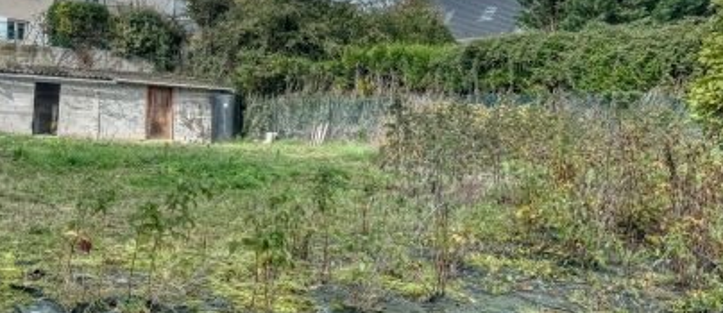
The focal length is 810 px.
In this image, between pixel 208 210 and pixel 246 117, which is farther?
pixel 246 117

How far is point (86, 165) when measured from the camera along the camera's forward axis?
9.51 meters

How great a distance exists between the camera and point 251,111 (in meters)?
23.9

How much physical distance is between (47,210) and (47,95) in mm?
17338

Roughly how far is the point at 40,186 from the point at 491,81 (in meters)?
10.00

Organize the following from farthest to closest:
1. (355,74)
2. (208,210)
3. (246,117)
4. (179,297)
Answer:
(246,117), (355,74), (208,210), (179,297)

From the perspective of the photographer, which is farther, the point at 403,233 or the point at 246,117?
the point at 246,117

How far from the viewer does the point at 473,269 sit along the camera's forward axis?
14.5ft

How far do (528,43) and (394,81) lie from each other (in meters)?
3.74

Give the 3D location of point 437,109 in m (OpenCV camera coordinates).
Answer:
(0.71, -0.43, 7.30)

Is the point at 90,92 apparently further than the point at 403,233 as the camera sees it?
Yes

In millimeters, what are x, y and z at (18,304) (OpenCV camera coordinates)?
(-1176, 514, 2955)

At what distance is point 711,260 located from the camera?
4.21 m

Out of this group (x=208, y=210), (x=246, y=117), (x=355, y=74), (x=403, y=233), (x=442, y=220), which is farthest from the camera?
(x=246, y=117)

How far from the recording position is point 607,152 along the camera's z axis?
17.8 feet

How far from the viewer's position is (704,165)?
4821 millimetres

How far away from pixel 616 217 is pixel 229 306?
118 inches

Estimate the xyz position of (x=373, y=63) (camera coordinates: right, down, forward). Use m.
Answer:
(0.33, -2.21, 19.18)

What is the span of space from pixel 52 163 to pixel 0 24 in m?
24.1

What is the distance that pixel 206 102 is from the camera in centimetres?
2404

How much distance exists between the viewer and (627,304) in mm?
3831

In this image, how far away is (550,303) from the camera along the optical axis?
373 centimetres

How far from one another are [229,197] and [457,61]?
33.1ft
